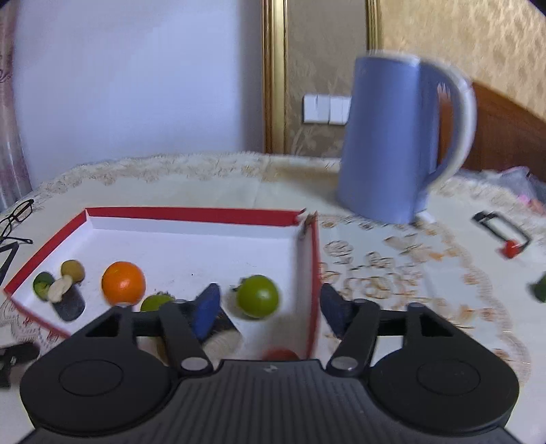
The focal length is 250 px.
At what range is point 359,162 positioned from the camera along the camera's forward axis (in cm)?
31.9

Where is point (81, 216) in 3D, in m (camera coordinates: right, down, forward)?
(-0.268, -0.016, 0.289)

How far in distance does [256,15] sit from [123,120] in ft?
2.06

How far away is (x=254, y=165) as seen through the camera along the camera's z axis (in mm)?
535

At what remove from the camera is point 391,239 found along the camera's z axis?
0.960 ft

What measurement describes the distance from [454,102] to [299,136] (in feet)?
2.08

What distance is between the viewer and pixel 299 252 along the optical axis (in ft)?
0.87

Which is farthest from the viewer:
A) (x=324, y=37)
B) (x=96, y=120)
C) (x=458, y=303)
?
(x=96, y=120)

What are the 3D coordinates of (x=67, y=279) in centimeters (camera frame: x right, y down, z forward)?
(-19.0, 4.8, 18.0)

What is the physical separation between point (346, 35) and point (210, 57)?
470 millimetres

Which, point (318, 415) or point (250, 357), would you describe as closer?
point (318, 415)

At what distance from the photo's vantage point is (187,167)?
53.4 centimetres

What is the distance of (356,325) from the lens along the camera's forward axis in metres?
0.07

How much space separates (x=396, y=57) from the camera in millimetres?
231

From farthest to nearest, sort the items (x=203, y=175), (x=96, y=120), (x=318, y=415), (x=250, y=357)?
(x=96, y=120) → (x=203, y=175) → (x=250, y=357) → (x=318, y=415)

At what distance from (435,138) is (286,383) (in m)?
0.34

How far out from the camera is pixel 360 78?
27.9 centimetres

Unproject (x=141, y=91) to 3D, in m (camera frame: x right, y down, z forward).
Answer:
(-0.474, -0.505, 0.759)

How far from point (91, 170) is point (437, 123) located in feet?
2.60

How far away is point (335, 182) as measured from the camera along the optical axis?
450 millimetres

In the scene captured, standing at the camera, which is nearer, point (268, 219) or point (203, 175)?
point (268, 219)

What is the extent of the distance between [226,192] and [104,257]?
219 millimetres

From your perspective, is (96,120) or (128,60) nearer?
(128,60)
